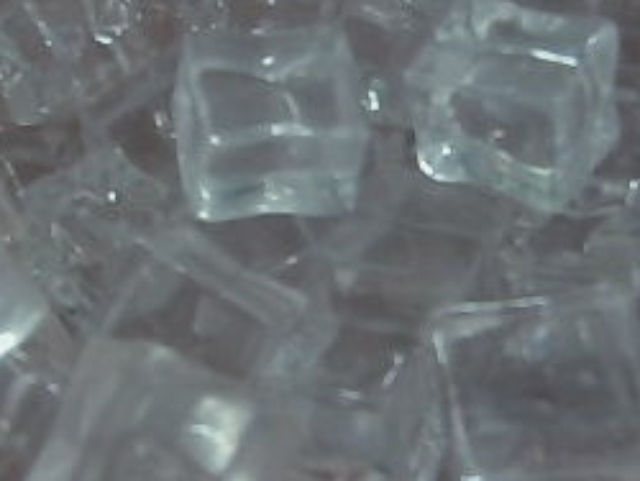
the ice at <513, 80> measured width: 3.0 cm
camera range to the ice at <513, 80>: 16.6 cm
